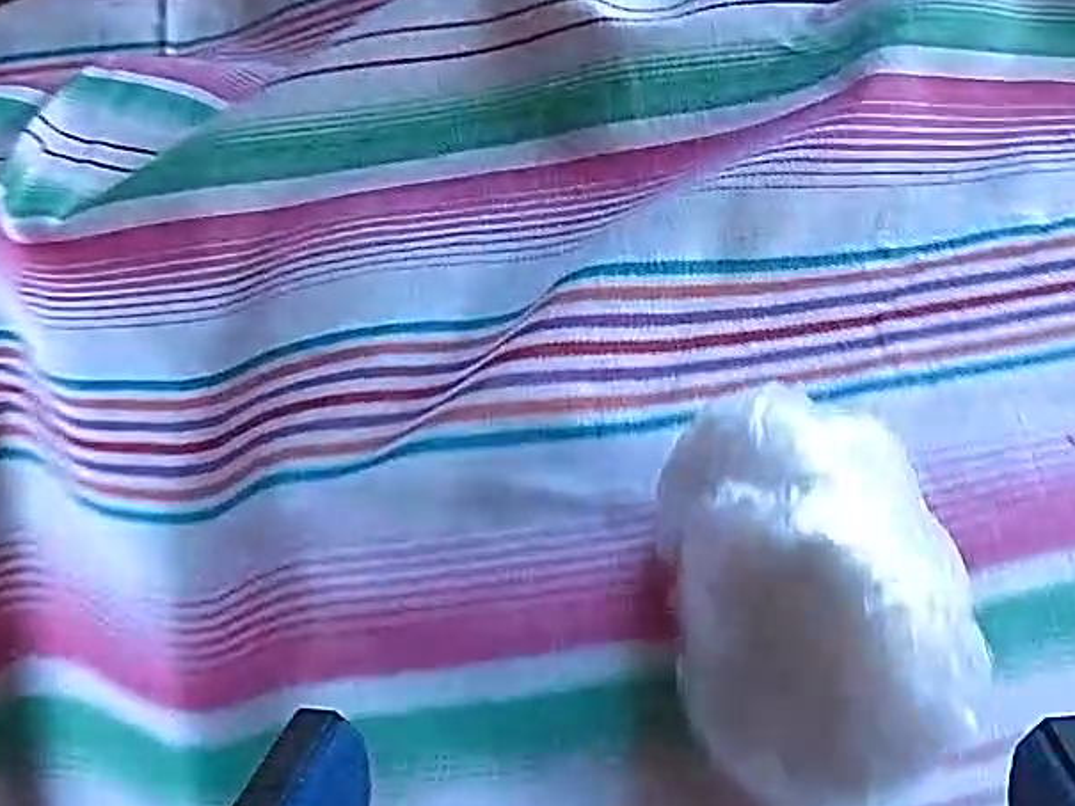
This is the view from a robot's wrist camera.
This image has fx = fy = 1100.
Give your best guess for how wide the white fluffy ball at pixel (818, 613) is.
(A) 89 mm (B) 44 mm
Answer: (B) 44 mm
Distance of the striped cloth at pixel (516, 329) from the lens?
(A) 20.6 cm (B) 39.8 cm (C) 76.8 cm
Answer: (A) 20.6 cm
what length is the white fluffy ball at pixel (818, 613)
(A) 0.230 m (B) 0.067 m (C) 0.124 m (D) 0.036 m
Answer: (B) 0.067 m
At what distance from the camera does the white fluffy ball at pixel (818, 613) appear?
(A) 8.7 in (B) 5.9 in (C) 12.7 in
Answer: (B) 5.9 in
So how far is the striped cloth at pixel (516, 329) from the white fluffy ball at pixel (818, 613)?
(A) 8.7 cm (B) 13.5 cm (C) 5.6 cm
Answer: (A) 8.7 cm
